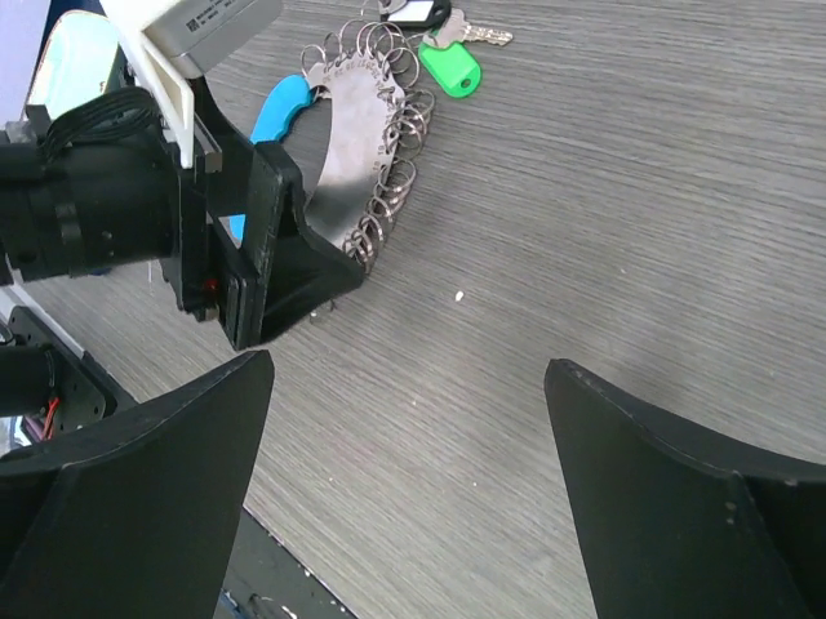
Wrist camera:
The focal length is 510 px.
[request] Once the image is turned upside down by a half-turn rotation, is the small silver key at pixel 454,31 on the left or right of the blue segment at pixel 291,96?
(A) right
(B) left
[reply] (B) left
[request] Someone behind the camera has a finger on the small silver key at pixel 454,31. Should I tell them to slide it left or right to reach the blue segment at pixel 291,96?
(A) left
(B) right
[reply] (A) left
